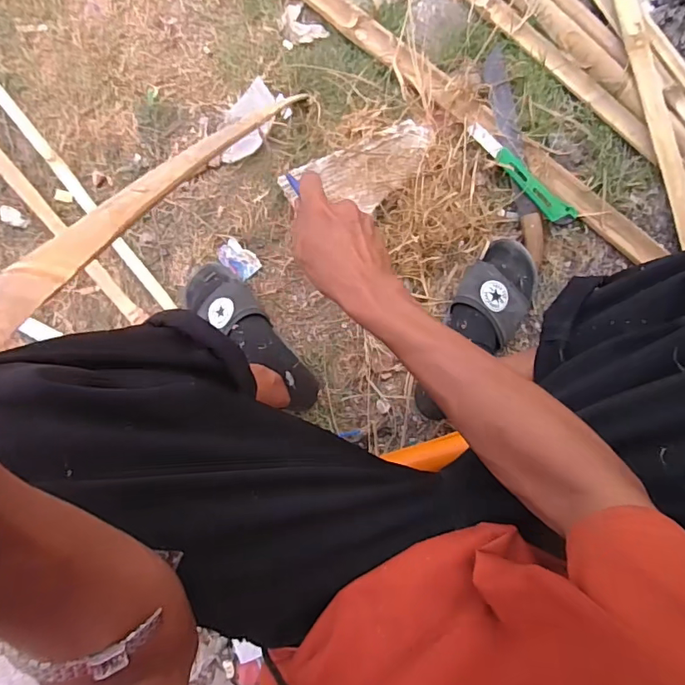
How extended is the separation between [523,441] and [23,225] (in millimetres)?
860

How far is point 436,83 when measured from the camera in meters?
0.717

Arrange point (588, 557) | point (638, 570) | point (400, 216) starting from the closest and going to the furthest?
point (638, 570)
point (588, 557)
point (400, 216)

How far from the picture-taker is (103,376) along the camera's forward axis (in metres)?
0.361

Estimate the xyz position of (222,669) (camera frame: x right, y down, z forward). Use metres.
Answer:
(-0.197, 0.560, 0.858)

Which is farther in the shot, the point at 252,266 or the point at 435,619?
the point at 252,266

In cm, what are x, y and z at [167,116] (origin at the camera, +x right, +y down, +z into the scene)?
(-25.9, -34.6, 81.0)

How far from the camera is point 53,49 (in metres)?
0.833

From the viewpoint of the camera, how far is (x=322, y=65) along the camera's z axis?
2.501 ft

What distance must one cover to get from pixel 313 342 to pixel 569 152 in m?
0.463

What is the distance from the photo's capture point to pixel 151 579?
278 millimetres

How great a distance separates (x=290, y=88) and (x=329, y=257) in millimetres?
465

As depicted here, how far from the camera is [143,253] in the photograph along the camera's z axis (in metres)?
0.815

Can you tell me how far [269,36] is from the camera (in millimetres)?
778

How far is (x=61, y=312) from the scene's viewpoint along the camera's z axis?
2.779 feet

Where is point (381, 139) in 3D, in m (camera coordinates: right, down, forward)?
(0.060, -0.281, 0.690)

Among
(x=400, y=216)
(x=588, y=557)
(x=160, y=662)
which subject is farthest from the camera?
(x=400, y=216)

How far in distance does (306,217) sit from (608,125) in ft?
1.738

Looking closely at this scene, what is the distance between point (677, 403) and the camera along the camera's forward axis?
35.7 centimetres

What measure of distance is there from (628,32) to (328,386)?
661 millimetres

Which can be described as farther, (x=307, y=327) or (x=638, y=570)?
(x=307, y=327)

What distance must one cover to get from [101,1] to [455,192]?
0.618 meters

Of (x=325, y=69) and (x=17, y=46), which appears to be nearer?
(x=325, y=69)
